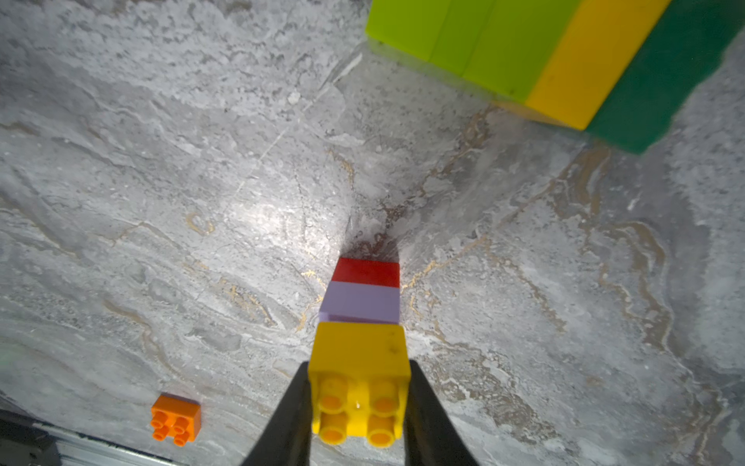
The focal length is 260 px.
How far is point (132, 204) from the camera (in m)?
0.125
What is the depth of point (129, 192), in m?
0.122
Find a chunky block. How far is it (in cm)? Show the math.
Location: (358, 366)
Endpoints: (310, 383), (408, 386)
Size in pixels = √((408 - 310)² + (386 - 383)²) = 98 px
Real size ≈ 3.0 cm
Distance = focal length · real size / size in pixels = 260 · 3.0 / 98 = 8.0 cm
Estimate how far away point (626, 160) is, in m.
0.104
